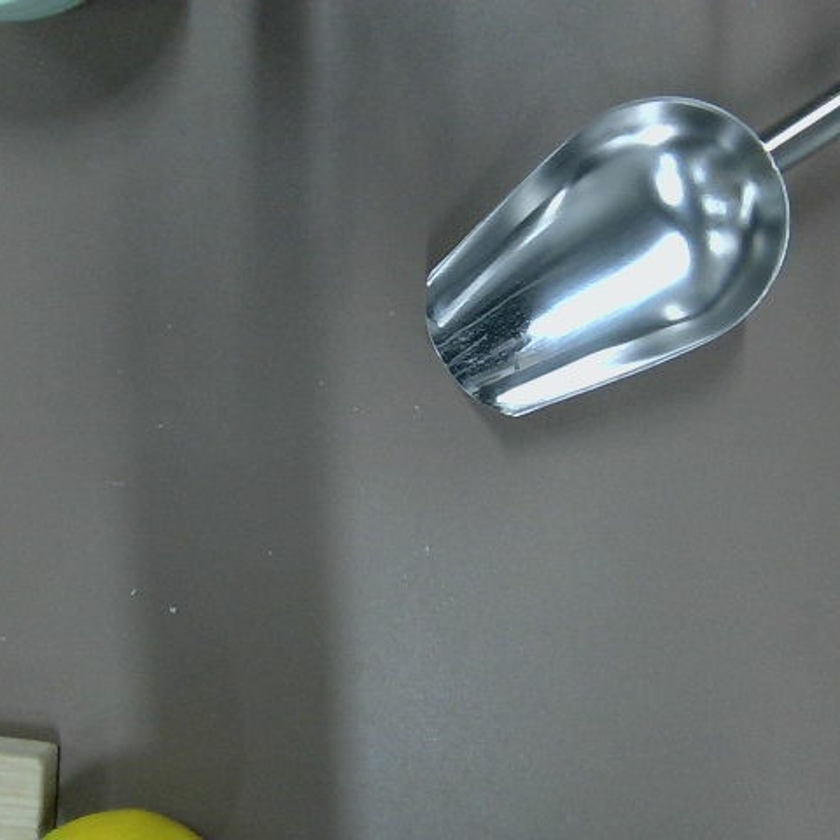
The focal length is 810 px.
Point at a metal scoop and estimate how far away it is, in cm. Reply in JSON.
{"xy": [643, 240], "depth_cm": 32.9}
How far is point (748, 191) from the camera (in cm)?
31.4
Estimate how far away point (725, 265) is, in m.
0.323
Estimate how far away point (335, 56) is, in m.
0.353
